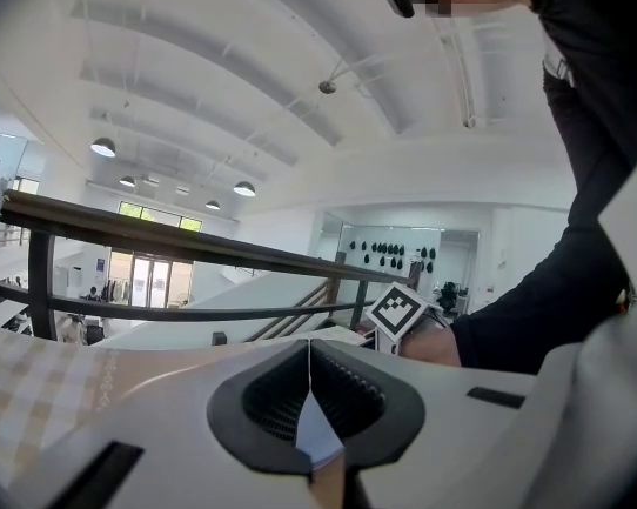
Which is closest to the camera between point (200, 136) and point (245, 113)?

point (245, 113)

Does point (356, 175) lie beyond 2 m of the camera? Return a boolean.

true

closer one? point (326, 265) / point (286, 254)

point (286, 254)

